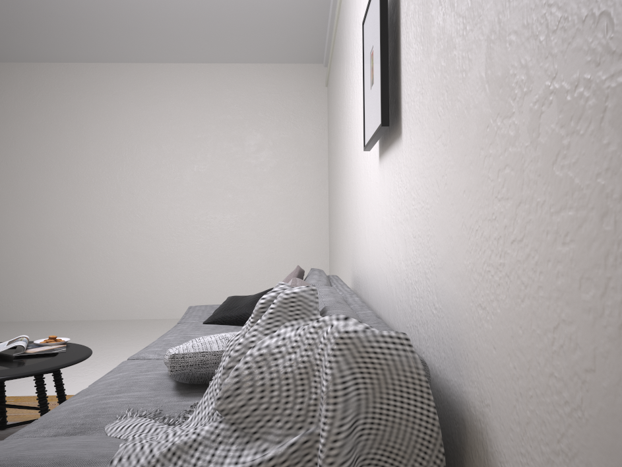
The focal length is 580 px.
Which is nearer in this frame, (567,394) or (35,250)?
(567,394)

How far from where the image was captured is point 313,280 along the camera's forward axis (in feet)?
9.93

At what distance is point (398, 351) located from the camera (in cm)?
120

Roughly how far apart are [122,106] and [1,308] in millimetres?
2905

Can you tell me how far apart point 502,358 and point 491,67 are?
1.72 ft

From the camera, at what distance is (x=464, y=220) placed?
1.25 meters

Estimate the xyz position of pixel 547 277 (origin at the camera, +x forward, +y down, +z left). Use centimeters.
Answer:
(82, 6, -34)

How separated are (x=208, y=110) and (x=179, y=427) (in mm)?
6294

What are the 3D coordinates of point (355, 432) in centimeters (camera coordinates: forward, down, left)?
(116, 40, -9)

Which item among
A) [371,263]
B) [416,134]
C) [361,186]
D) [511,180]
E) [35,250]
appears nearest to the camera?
[511,180]

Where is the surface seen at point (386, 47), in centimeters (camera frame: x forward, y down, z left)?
(203, -65, -26)

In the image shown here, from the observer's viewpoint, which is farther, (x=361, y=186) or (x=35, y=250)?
(x=35, y=250)

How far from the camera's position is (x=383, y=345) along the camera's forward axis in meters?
1.20

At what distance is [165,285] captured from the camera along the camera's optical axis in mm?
7397

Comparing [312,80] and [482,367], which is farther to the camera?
[312,80]

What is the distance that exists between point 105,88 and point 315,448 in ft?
23.4

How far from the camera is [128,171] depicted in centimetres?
740

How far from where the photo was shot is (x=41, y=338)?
19.7ft

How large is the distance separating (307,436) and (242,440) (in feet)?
0.52

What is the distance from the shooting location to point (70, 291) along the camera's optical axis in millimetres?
7378

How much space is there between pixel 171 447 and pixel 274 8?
519 cm

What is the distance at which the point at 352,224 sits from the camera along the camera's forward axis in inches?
157

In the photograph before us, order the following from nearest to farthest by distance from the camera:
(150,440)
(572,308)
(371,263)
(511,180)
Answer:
(572,308) < (511,180) < (150,440) < (371,263)
